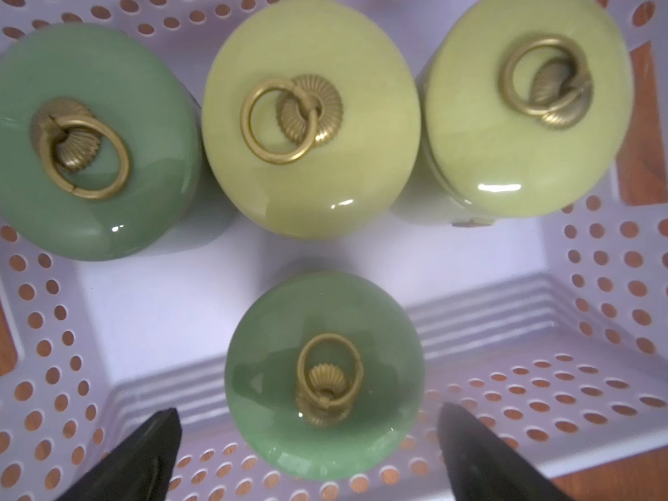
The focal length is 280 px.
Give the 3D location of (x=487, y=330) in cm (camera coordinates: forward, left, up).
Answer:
(20.8, -10.8, -5.3)

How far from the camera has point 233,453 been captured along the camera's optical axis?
0.162 meters

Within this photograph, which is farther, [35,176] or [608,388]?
[608,388]

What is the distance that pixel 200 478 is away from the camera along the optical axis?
149 millimetres

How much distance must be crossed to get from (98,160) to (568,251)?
0.824ft

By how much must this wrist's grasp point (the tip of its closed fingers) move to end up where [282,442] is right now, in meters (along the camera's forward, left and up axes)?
(0.010, 0.012, -0.015)

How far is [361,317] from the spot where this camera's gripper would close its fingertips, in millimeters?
37

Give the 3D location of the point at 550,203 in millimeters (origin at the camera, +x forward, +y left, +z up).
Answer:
(115, -82, 17)

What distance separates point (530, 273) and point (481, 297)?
0.037m

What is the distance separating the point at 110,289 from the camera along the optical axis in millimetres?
177

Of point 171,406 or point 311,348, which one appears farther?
point 171,406

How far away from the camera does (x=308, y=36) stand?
100mm

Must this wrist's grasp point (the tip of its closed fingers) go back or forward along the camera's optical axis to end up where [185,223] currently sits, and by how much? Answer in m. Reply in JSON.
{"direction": "forward", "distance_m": 0.026}

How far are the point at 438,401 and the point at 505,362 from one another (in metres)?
0.058

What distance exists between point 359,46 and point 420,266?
13.5 cm

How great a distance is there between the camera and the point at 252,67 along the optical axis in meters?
0.097

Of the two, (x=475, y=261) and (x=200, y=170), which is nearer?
(x=200, y=170)

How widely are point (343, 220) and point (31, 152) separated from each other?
0.110m

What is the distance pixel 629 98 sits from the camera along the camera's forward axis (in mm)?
117

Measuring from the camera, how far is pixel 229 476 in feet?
0.479

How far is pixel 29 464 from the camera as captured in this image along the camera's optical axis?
0.122 m

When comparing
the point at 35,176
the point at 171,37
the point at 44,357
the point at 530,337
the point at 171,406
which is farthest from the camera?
the point at 530,337

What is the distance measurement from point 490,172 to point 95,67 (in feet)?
0.480

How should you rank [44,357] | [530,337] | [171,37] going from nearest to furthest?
[44,357] → [171,37] → [530,337]

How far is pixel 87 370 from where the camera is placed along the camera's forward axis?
16.5 cm

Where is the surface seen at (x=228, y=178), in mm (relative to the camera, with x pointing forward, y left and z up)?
(101, 39, 24)

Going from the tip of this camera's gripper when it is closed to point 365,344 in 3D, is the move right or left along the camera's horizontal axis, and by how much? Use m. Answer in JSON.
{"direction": "right", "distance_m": 0.019}
